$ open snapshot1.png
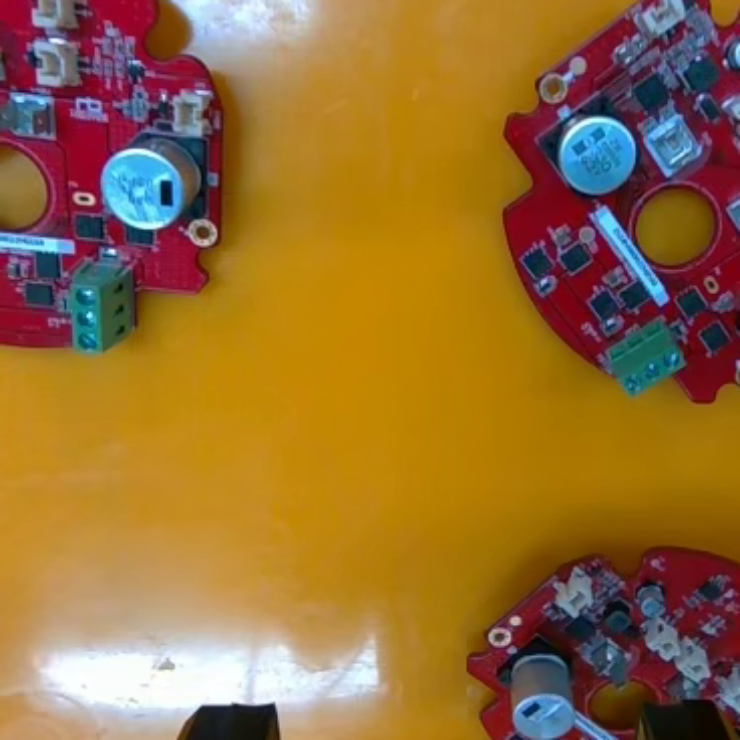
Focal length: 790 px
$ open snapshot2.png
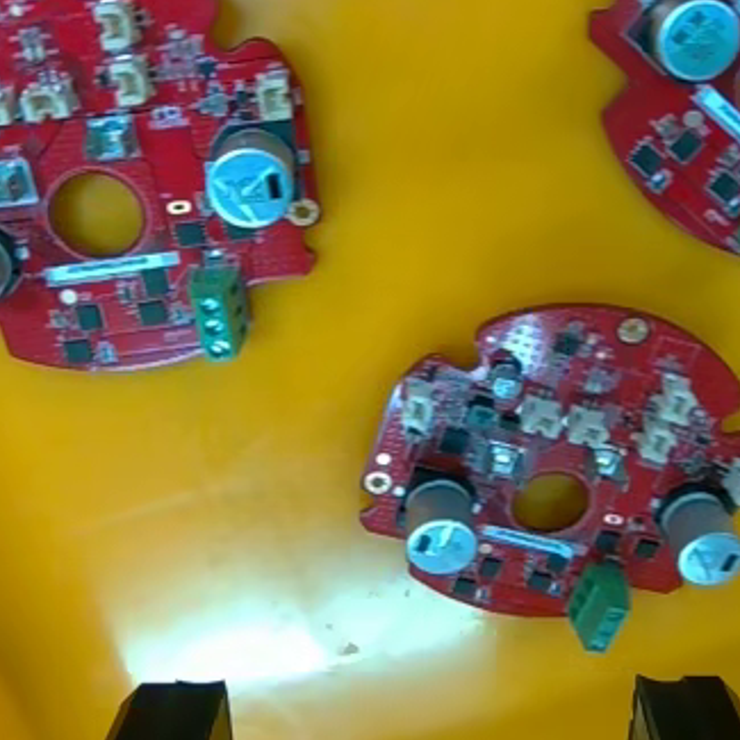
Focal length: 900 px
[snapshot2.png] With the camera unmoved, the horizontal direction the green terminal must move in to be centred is right.
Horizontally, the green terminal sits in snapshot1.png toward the left.
